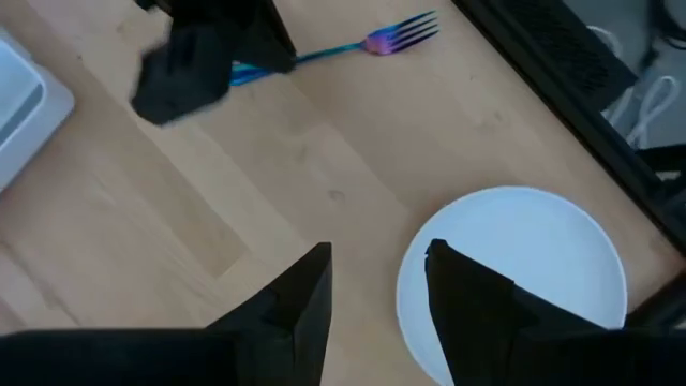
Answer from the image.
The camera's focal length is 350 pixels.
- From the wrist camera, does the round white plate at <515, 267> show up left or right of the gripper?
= right
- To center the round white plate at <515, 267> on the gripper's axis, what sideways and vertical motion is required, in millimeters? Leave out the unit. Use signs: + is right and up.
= (147, -118)
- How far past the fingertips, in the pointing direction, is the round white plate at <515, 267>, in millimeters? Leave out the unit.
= 179
